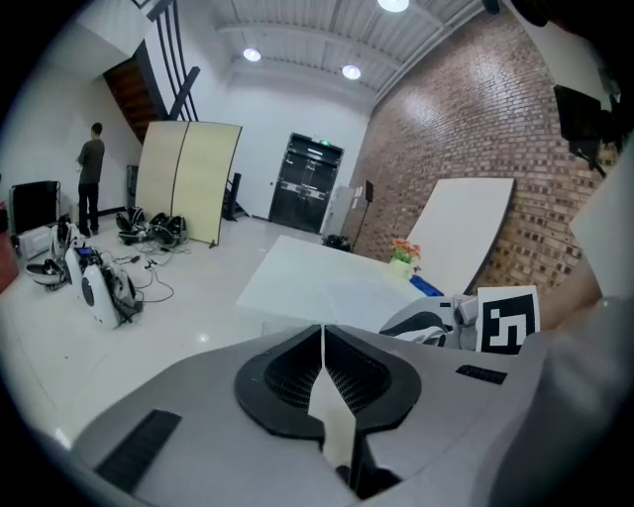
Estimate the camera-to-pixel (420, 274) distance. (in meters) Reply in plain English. 1.22m.
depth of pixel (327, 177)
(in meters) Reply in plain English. Estimated at 5.08m.
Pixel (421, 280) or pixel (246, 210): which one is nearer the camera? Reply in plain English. Pixel (421, 280) is nearer the lens.
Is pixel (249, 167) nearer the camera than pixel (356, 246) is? No
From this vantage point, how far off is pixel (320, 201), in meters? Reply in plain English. Depth: 5.33m.
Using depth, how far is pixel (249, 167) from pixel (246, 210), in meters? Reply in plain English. Looks like 1.49m.
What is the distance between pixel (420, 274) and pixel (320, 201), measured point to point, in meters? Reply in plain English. Somewhere around 4.69m.
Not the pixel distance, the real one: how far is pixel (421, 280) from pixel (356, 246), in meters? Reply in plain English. Just about 2.82m.
